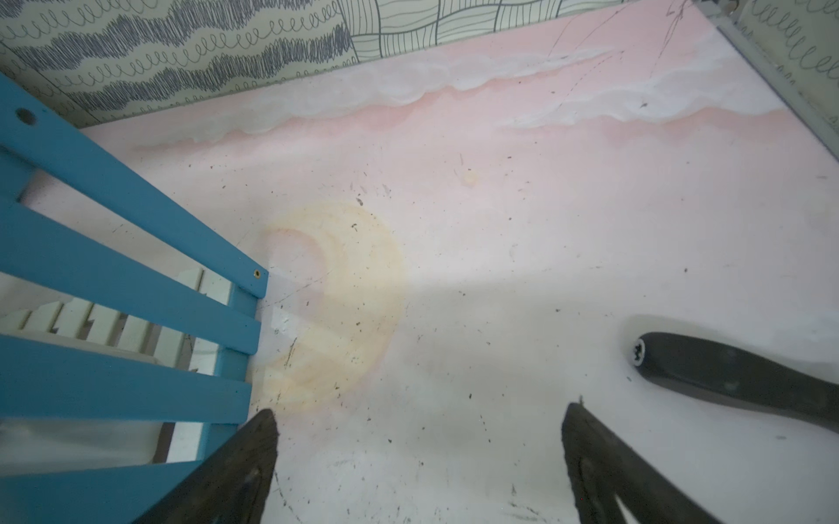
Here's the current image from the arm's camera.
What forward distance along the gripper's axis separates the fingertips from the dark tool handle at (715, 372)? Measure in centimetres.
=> Looks like 3.2 centimetres.
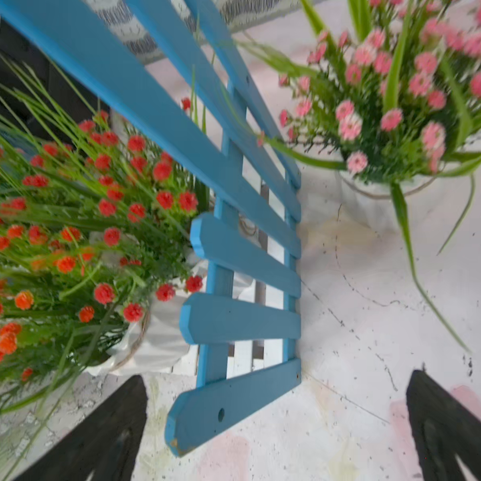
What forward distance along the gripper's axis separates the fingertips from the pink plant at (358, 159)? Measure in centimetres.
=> Looks like 8.6 centimetres.
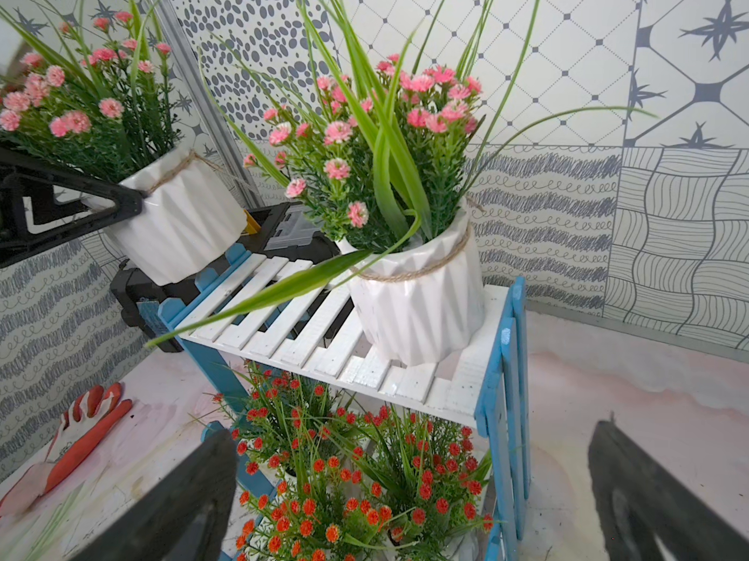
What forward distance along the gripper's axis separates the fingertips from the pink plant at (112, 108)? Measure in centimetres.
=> Looks like 17.7 centimetres.
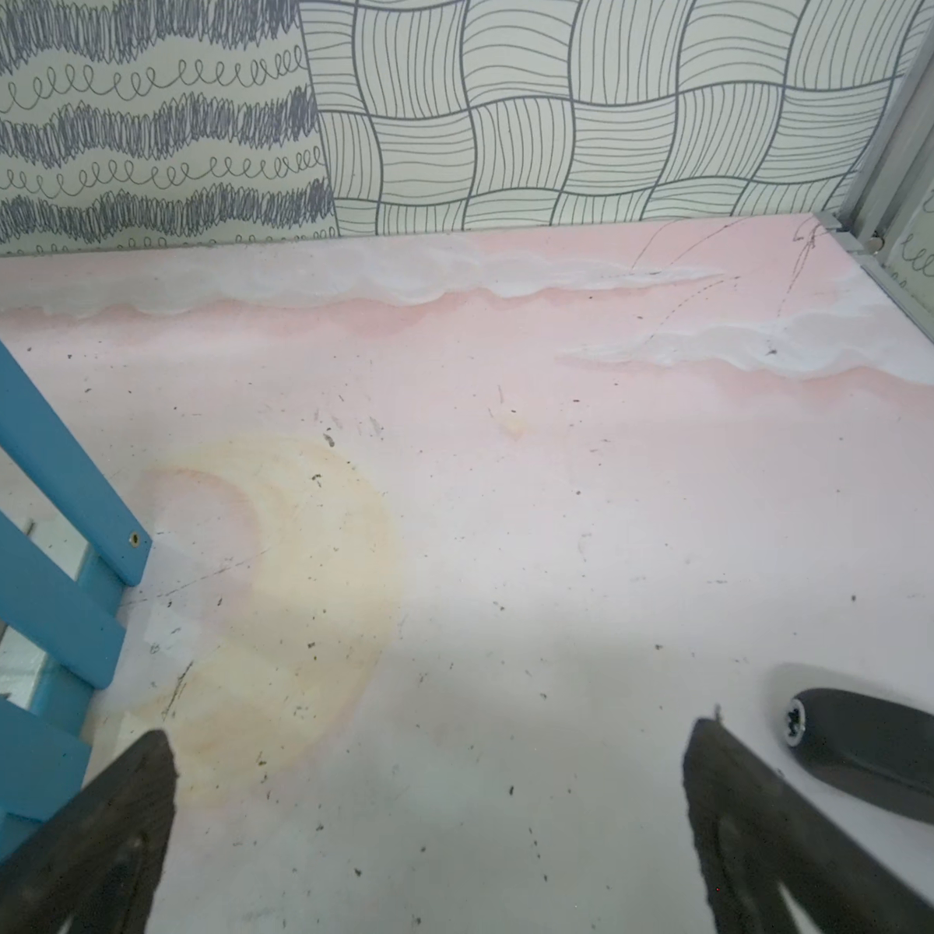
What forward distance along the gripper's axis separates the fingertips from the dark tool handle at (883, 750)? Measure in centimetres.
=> Looks like 3.2 centimetres.
